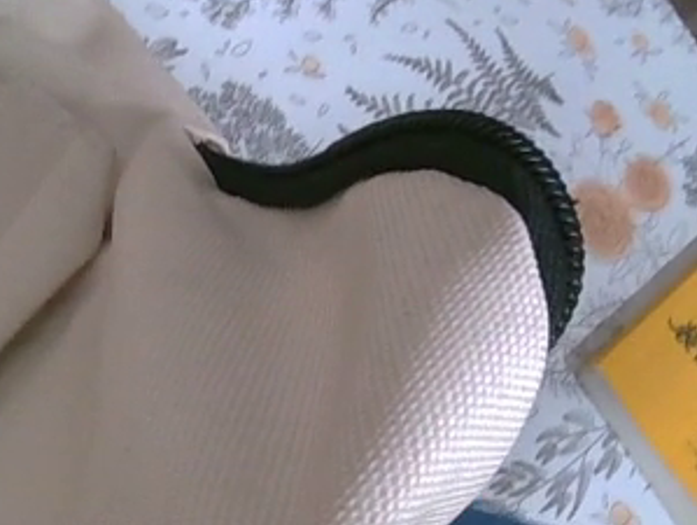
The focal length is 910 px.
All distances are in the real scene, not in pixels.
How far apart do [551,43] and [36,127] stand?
28.7cm

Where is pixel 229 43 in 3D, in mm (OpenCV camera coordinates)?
(-51, -93, 390)

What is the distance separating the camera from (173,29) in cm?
38.0

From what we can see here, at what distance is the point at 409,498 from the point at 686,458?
14.41 inches

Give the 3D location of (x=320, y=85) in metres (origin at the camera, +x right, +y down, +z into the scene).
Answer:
(-0.013, -0.077, 0.404)

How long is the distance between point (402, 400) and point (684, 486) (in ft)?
1.189

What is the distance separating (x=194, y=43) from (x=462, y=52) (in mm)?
135

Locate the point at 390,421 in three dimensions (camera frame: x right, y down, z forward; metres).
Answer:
(0.004, 0.014, 0.080)

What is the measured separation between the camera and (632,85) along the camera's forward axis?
1.609 ft

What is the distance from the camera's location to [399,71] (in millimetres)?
426

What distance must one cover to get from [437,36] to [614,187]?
0.378ft

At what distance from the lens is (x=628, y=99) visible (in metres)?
0.486

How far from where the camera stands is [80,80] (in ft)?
0.949

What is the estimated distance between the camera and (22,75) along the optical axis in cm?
28.6

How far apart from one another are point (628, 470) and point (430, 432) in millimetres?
364

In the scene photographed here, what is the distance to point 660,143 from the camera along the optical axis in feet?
1.596

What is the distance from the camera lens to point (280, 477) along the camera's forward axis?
8.2 cm

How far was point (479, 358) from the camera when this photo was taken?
8.3cm
